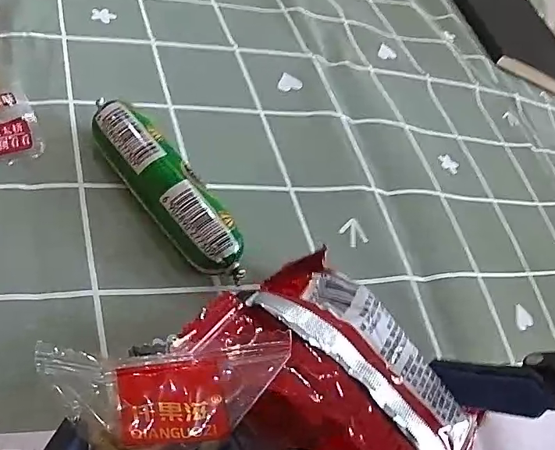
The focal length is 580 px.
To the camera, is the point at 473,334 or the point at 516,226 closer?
the point at 473,334

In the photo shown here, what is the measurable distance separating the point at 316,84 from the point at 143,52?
0.323ft

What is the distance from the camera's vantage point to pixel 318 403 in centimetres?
17.6

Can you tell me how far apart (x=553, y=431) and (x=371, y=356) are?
0.429 ft

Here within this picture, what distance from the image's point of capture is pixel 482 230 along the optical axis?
0.313m

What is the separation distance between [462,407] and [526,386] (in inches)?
1.15

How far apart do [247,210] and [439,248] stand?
10.3 cm

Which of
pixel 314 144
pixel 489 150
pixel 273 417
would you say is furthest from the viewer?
pixel 489 150

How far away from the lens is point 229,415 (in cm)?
13.4

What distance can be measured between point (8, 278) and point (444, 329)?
0.610 feet

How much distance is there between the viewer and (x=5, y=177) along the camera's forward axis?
0.213 meters

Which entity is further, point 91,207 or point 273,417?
point 91,207

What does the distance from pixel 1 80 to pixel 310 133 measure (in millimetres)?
154

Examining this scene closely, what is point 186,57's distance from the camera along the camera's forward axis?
300 mm

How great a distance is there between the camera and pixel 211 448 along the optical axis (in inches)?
5.10

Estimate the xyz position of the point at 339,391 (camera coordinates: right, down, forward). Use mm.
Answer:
(21, 52, 181)

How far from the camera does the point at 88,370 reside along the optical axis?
0.134m

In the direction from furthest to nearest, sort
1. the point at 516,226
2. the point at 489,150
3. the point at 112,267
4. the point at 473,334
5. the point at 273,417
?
1. the point at 489,150
2. the point at 516,226
3. the point at 473,334
4. the point at 112,267
5. the point at 273,417

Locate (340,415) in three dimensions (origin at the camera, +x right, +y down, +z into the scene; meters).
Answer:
(0.021, 0.059, 0.176)

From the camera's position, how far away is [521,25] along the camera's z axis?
0.527 m

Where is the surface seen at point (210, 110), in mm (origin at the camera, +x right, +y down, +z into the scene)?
(-31, -56, 281)

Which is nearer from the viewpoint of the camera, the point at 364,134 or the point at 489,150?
the point at 364,134

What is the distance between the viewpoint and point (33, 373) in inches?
6.77
